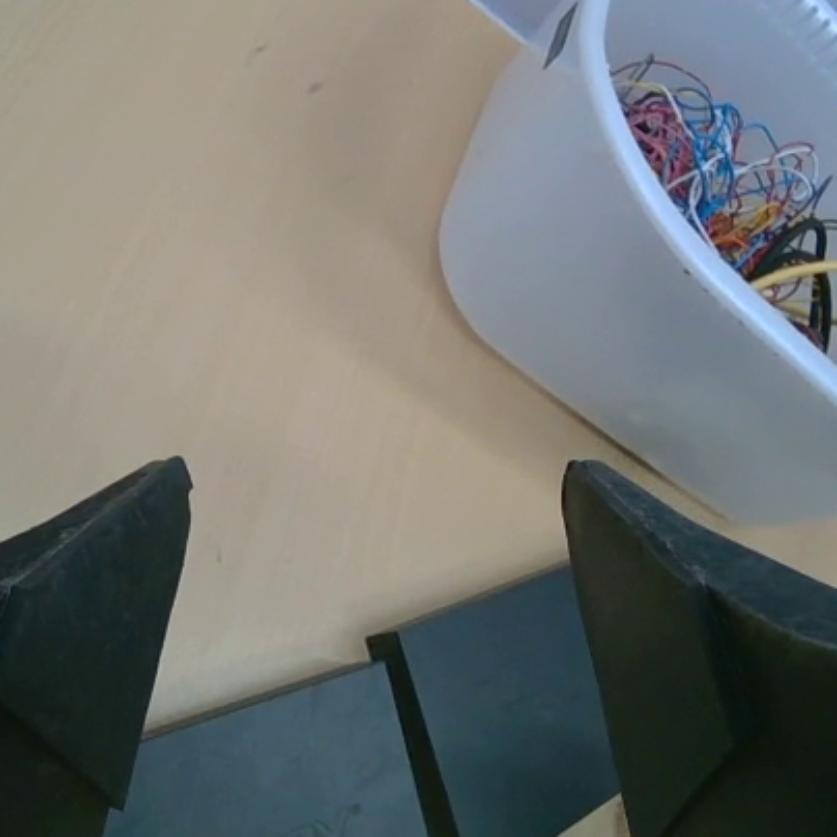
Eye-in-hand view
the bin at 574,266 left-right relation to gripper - Right
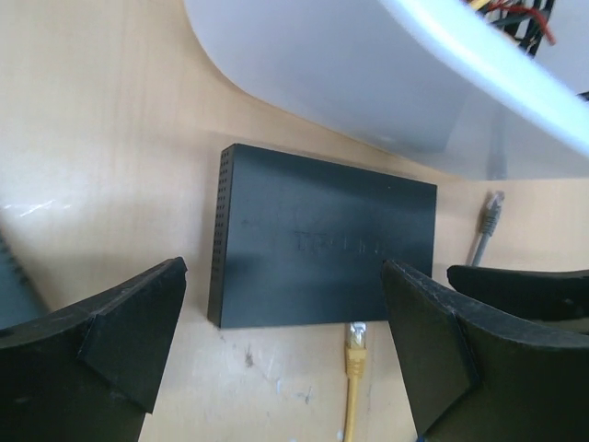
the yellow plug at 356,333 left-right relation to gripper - Right
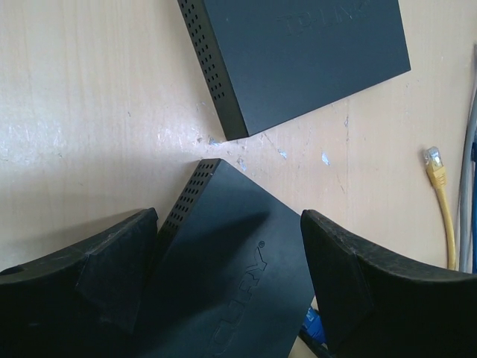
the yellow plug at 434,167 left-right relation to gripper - Right
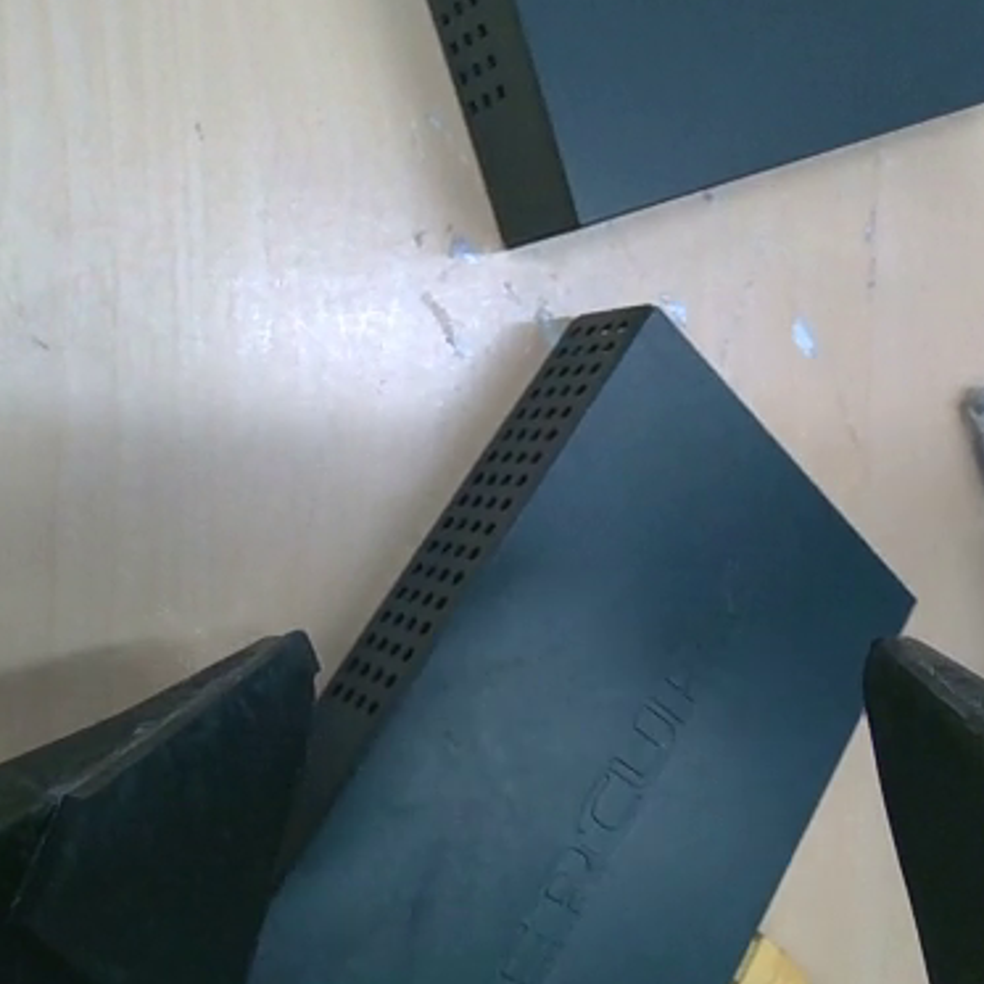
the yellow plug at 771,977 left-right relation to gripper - Right
